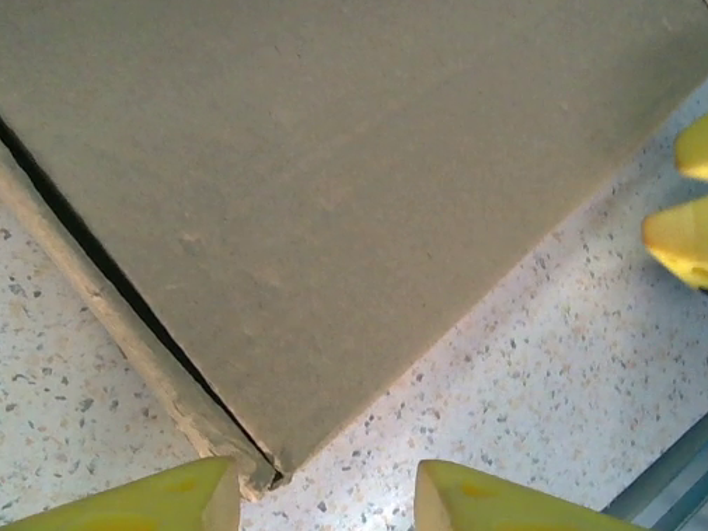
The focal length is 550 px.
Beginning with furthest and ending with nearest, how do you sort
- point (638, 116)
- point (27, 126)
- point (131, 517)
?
point (638, 116) > point (27, 126) > point (131, 517)

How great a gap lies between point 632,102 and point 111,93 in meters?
0.183

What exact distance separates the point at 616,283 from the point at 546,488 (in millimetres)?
101

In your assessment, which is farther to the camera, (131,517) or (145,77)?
(145,77)

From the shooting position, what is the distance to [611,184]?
10.86 inches

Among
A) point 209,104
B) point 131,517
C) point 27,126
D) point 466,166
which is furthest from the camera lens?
point 466,166

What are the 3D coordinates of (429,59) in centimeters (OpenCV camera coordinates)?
(2.3, -6.3, 17.2)

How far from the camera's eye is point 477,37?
0.183 metres

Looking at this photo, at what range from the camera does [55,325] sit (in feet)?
0.531

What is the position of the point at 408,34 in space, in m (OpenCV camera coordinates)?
(0.016, -0.071, 0.171)

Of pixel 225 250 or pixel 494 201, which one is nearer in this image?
pixel 225 250

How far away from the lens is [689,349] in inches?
10.62

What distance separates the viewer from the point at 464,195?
0.165m

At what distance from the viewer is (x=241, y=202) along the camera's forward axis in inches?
5.30

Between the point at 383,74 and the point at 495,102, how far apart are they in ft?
0.133

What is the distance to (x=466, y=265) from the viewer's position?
6.26 inches

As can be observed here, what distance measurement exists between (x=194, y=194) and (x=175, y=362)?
0.040 meters

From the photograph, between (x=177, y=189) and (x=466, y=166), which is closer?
(x=177, y=189)

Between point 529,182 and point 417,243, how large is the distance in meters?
0.049

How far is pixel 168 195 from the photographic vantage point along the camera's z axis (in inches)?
5.00

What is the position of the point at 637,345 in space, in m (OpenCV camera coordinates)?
(0.130, 0.037, 0.257)

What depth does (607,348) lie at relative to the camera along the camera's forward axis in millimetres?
249

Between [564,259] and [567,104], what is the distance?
81 mm
